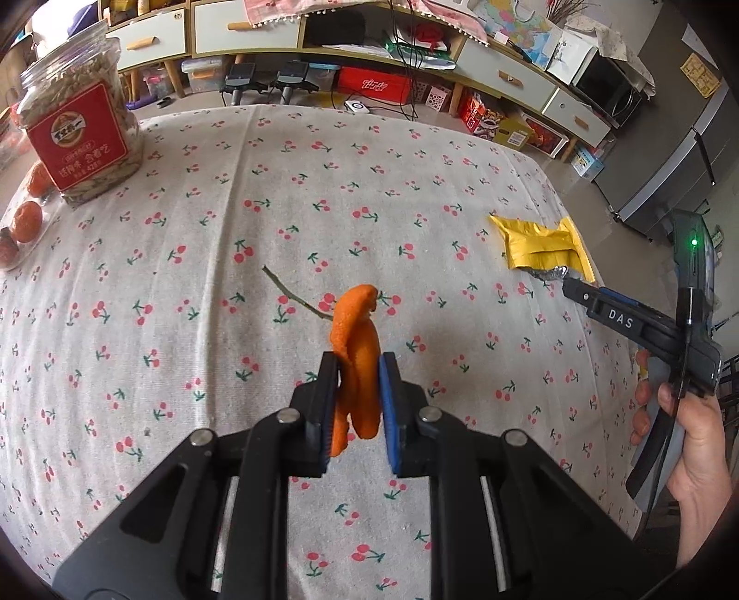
Is the camera closer to the spot at <123, 323> than to the spot at <378, 51>? Reply YES or NO.
=> YES
How far is the counter at <230, 258> from where the picture was taken? (Unit: centimetres)
=> 16.2 cm
From this vantage point, how far off is the thin twig at <295, 297>? (Unit: centimetres)
=> 16.4 cm
Compare the depth of the spot at <286, 440> and the spot at <459, 278>; which is closer to the camera?
=> The spot at <286, 440>
How far is the spot at <493, 305> from where the picture was taken? (Unit: centimetres)
=> 19.1 cm
Range to the spot at <158, 232>? (Unit: centimetres)
=> 15.8 cm
